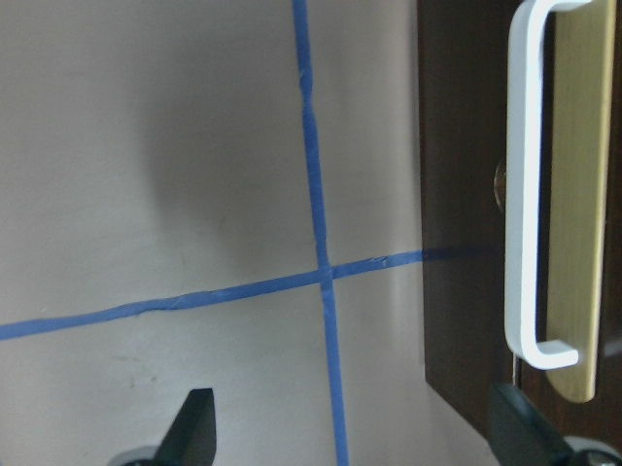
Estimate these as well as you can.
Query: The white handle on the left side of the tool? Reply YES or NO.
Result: NO.
